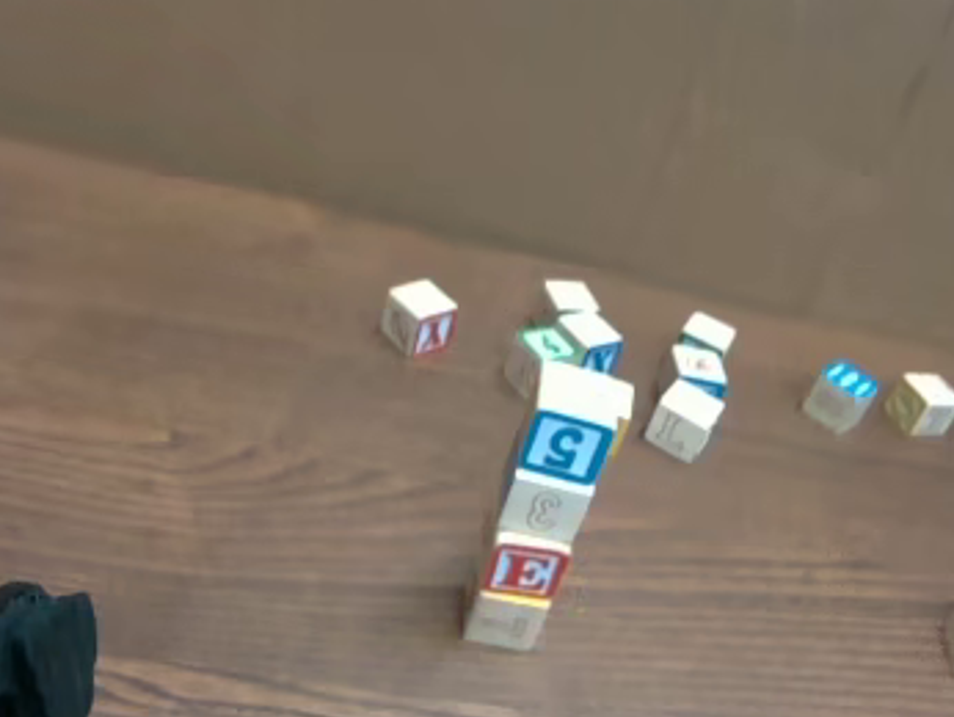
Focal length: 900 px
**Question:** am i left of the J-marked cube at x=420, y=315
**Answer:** no

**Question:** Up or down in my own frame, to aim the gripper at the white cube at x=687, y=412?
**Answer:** down

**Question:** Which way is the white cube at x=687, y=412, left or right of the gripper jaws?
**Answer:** right

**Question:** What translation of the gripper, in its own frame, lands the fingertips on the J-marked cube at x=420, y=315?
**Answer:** 4.9 cm left, 14.7 cm down, 38.4 cm forward

